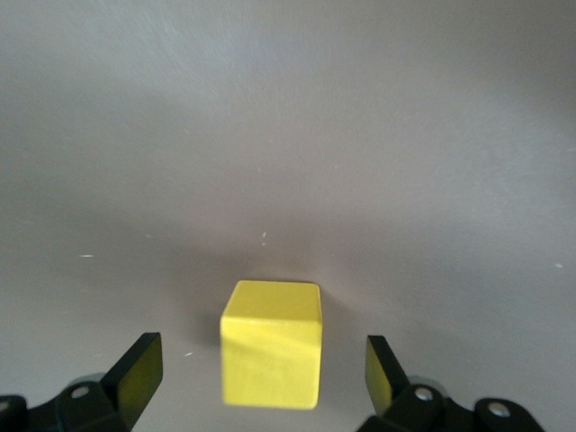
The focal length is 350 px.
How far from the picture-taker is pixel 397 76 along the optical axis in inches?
7.14

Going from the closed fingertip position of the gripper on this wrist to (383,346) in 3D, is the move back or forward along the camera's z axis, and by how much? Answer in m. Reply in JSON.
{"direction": "back", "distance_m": 0.029}

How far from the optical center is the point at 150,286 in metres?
0.21

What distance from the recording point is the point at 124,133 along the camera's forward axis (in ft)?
0.64

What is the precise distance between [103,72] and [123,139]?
1.42 inches

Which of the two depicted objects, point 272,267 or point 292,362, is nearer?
point 292,362

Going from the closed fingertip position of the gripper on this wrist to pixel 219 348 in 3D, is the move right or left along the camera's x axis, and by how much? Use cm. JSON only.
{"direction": "left", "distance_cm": 3.4}

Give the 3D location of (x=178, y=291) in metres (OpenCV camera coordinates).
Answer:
(-0.068, 0.045, 0.213)

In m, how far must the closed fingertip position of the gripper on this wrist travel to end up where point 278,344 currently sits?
0.005

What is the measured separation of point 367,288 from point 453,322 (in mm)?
57

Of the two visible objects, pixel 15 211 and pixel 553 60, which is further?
pixel 15 211

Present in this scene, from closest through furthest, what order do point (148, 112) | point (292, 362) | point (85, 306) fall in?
point (292, 362), point (148, 112), point (85, 306)

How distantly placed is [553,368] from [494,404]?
0.526 feet

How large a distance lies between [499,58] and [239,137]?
0.14 metres

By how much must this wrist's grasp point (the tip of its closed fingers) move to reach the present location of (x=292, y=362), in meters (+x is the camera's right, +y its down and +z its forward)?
(0.012, 0.009, 0.002)

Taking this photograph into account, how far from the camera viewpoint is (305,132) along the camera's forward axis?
189 mm

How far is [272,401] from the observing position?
0.557 ft

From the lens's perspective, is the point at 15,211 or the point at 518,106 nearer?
the point at 518,106

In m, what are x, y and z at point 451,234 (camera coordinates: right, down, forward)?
(0.092, 0.010, 0.198)

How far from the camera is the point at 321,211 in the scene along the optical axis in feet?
0.65

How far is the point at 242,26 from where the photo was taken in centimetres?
17.9

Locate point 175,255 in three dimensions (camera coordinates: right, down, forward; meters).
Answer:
(-0.068, 0.023, 0.208)

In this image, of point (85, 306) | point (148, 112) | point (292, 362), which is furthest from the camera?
point (85, 306)

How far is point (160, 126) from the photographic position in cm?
19.2

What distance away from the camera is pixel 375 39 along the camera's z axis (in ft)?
0.58

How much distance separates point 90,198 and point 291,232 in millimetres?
119

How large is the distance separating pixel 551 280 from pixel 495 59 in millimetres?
129
